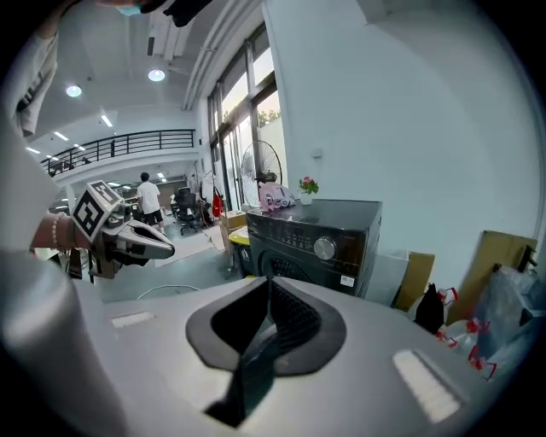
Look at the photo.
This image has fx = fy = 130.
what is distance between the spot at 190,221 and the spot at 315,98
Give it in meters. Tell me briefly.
3.60 metres
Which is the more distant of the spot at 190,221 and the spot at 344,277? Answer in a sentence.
The spot at 190,221 is deeper.
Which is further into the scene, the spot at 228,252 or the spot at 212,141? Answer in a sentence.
The spot at 212,141 is deeper.
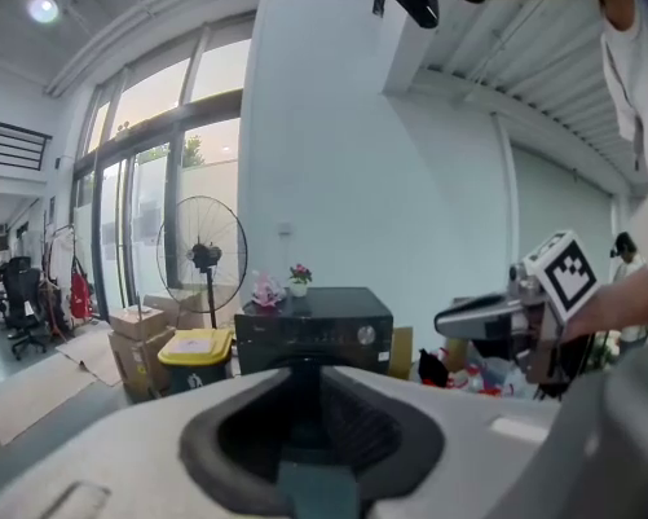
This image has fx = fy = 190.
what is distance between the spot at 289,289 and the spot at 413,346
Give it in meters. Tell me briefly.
1.14 metres
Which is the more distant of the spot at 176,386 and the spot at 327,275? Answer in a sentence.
The spot at 327,275 is deeper.
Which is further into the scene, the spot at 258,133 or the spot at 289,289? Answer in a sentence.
The spot at 258,133 is deeper.
